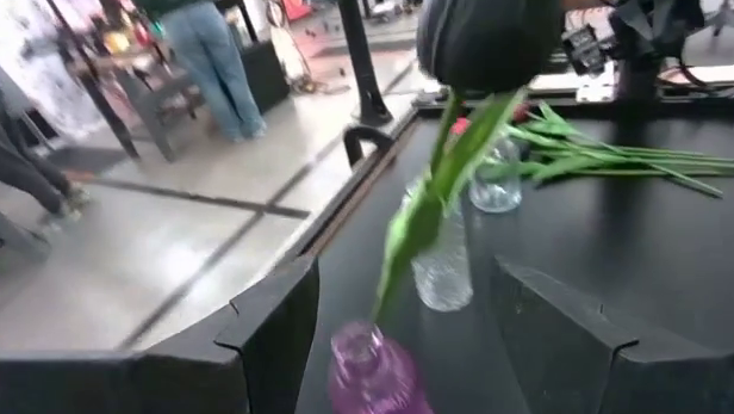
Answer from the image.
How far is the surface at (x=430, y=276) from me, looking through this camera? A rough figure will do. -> approximately 37 cm
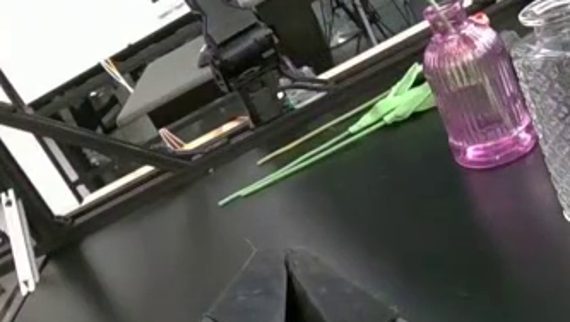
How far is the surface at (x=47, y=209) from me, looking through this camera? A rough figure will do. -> approximately 77 cm
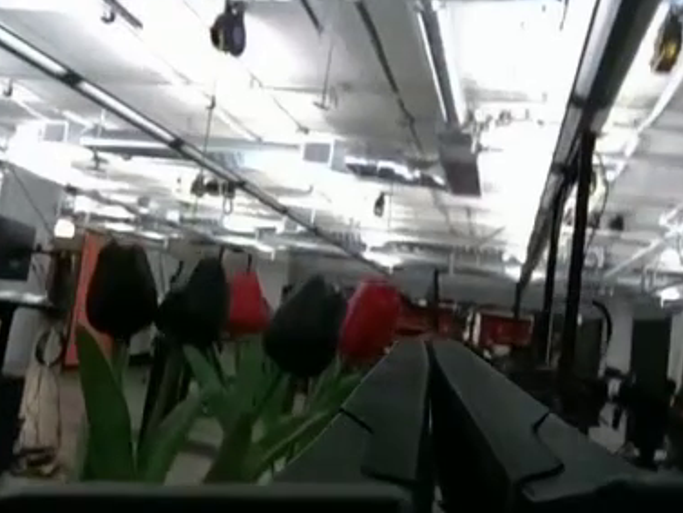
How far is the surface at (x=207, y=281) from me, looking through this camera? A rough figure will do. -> approximately 30 cm
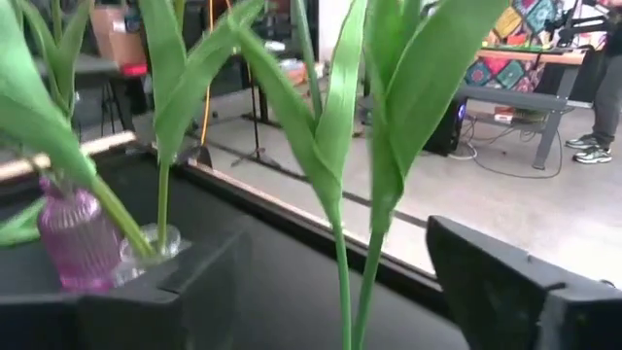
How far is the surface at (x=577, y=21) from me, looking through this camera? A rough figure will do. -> approximately 252 cm
